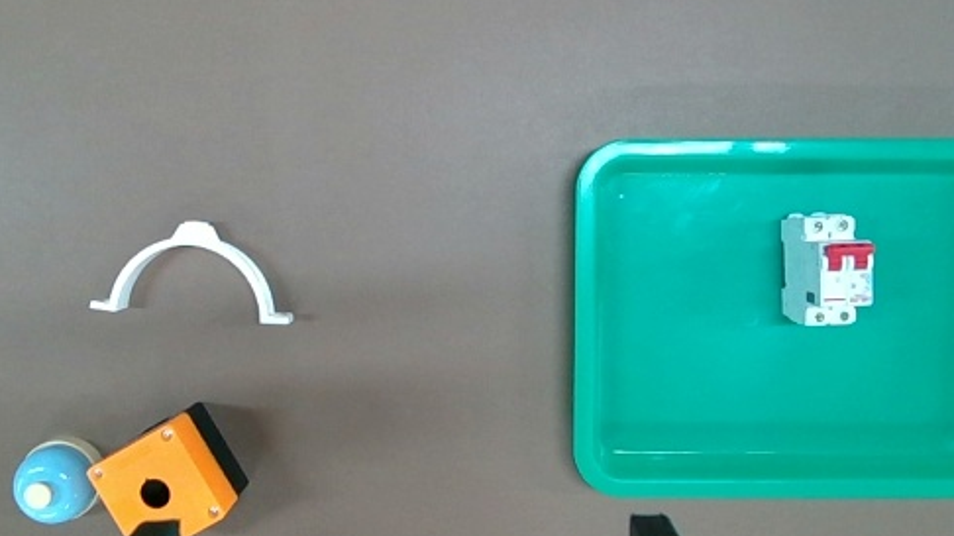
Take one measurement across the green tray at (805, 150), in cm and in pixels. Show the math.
True size ≈ 26.4 cm
Opposite edges: (806, 140), (806, 497)
Size in pixels = 497 − 140 = 357 px
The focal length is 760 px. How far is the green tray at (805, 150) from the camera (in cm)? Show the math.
Distance from the camera = focal length × true size / size in pixels = 760 × 26.4 / 357 = 56.2 cm
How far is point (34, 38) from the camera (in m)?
0.575
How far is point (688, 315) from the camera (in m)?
0.581
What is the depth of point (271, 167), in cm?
57.9
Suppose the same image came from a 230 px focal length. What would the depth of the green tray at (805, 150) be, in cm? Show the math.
Distance from the camera = focal length × true size / size in pixels = 230 × 26.4 / 357 = 17.0 cm
